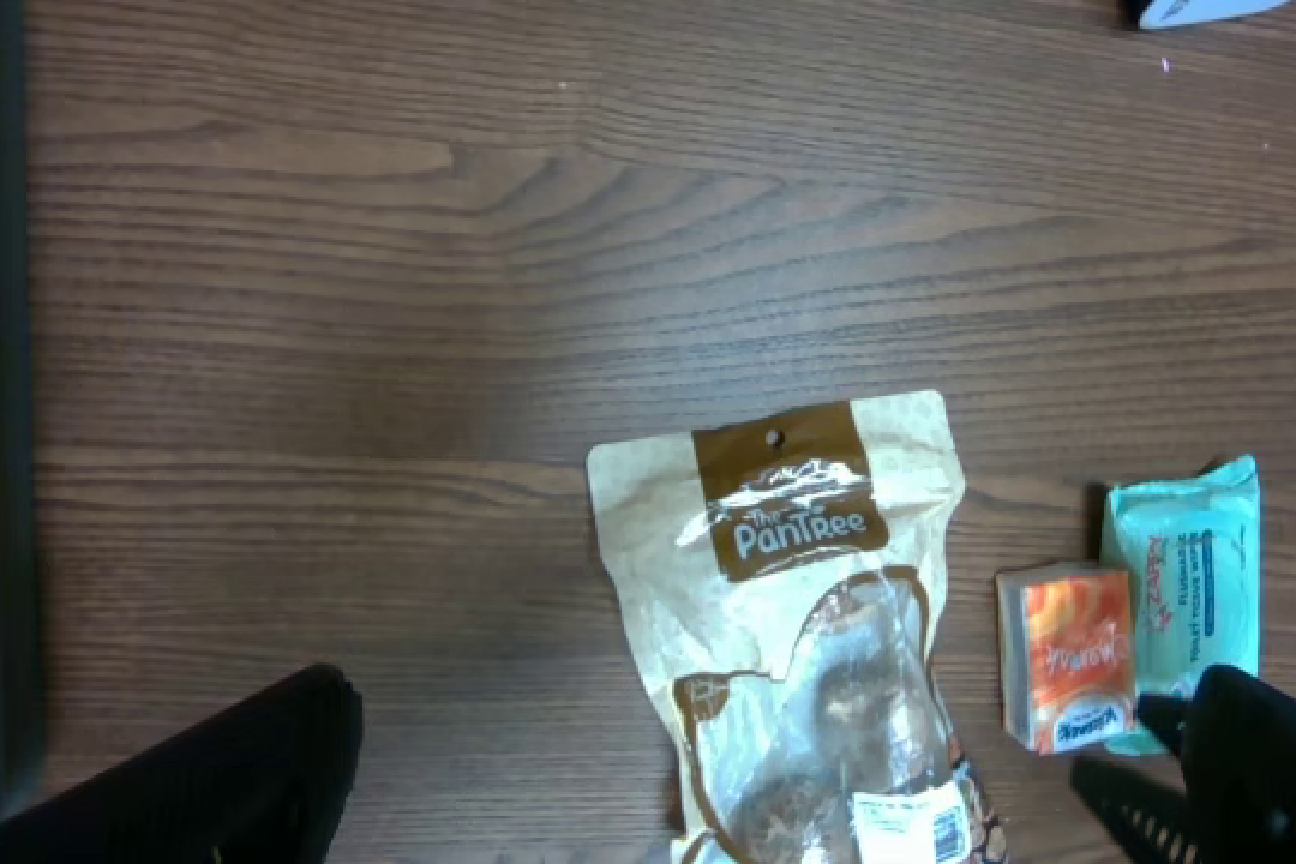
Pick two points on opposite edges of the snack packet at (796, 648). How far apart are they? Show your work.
Actual size ≈ 12.6 cm
Endpoints: (639, 672), (933, 628)
Size in pixels = √((933 - 639)² + (672 - 628)²) = 297 px
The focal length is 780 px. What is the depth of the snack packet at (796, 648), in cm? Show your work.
Distance = focal length × actual size / size in pixels = 780 × 12.6 / 297 = 33.1 cm
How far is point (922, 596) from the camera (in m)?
0.331
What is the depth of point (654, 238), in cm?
31.6
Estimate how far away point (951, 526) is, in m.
0.348
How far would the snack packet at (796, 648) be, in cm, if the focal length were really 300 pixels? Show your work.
Distance = focal length × actual size / size in pixels = 300 × 12.6 / 297 = 12.7 cm
